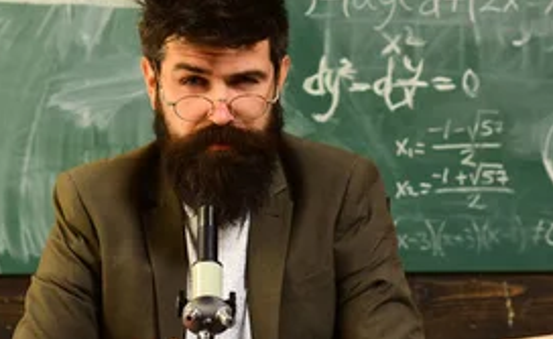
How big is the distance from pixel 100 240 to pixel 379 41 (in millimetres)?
1432

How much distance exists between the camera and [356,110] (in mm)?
4219

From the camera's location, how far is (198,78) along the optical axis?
2.87m

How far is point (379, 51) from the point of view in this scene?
422 cm

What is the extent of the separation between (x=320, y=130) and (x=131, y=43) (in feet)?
1.83

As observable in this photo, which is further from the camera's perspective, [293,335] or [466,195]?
[466,195]

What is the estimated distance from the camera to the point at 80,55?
4214 mm

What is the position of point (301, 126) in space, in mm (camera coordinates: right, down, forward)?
(67, -114, 4219)

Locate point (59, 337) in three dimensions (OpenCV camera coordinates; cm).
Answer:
(-40, 31, 293)

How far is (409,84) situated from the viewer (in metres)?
4.22

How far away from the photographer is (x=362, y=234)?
3067mm

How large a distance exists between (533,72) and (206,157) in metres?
1.61

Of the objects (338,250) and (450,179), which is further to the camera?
(450,179)

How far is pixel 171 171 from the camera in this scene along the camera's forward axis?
3.00 meters

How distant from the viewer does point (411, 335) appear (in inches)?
116

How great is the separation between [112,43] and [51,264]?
1290mm

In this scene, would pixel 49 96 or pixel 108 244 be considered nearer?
pixel 108 244

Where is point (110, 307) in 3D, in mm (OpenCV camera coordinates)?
(-314, 263, 3002)

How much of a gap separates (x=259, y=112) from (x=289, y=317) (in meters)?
0.39

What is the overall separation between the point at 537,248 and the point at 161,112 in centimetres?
155

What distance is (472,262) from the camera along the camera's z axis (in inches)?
166
